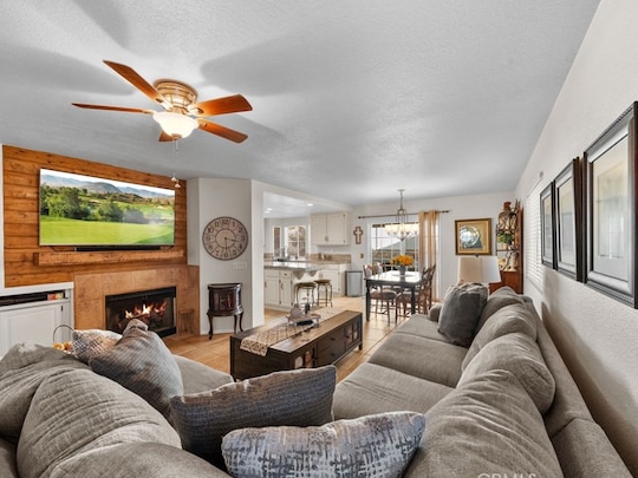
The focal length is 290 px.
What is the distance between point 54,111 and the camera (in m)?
2.13

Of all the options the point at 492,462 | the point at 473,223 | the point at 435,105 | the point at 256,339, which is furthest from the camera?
the point at 473,223

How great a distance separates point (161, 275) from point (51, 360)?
3.02 metres

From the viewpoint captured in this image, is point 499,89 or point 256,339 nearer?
point 499,89

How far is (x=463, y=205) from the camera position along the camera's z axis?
5.99 m

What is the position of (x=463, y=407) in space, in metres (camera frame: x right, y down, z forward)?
(0.43, 0.50, 0.86)

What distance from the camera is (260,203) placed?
4.55 meters

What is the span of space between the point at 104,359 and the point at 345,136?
230cm

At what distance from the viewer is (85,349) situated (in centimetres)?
137

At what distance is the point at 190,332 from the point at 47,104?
3.31 m

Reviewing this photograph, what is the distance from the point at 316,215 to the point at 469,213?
3.62m

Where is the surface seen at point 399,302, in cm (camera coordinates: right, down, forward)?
(136, 107, 487)

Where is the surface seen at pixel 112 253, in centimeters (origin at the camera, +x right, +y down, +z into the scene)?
(-260, 18, 363)

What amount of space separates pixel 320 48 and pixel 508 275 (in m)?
3.60

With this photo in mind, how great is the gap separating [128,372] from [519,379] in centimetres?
157

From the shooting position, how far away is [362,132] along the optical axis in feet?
8.28

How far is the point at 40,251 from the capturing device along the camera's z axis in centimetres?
312

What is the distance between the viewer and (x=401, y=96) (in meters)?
1.91

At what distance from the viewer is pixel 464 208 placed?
5.97 m

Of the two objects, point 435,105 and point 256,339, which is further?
point 256,339

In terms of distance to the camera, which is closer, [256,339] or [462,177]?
[256,339]

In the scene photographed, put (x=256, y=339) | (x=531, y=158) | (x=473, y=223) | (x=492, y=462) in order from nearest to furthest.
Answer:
(x=492, y=462), (x=256, y=339), (x=531, y=158), (x=473, y=223)

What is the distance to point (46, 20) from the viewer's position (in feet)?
4.11
